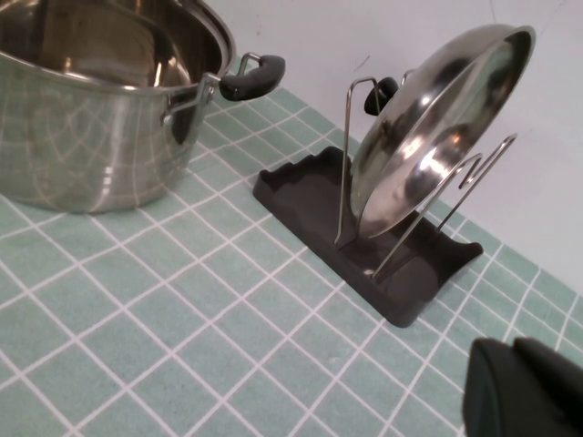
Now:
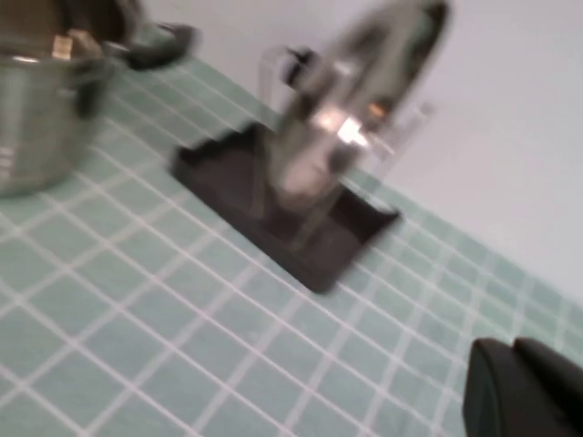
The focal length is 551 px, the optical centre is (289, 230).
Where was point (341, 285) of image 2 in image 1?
[417, 317]
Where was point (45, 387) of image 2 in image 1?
[142, 395]
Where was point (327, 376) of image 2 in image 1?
[404, 408]
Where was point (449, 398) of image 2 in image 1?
out of view
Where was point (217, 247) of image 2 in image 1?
[298, 270]
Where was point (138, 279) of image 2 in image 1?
[226, 297]
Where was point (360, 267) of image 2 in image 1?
[435, 299]
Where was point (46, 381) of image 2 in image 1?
[144, 389]
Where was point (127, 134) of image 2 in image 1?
[216, 157]
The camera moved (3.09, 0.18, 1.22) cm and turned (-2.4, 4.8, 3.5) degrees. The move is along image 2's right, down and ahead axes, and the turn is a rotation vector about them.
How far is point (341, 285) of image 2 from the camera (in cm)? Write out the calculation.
Same point in image 1: (417, 317)
Lens distortion: small
Without the rotation = (417, 317) rotated by (2.4, -4.8, -3.5) degrees = (373, 286)
Disparity in x = 373 - 341 = 32 px
Pixels from centre = 373 - 289 = 84 px
Depth = (focal length * move right - pixels from centre * move ahead) / disparity = (551 * 3.09 - 84 * 1.22) / 32 = (1702.59 - 102.48) / 32 = 1600.11 / 32 = 50.0 cm
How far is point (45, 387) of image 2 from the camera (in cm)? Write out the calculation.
Same point in image 1: (142, 395)
Lens distortion: small
Without the rotation = (142, 395) rotated by (2.4, -4.8, -3.5) degrees = (103, 384)
Disparity in x = 103 - 45 = 58 px
Pixels from centre = 103 - 289 = -186 px
Depth = (focal length * move right - pixels from centre * move ahead) / disparity = (551 * 3.09 - (-186) * 1.22) / 58 = (1702.59 - (-226.92)) / 58 = 1929.51 / 58 = 33.3 cm
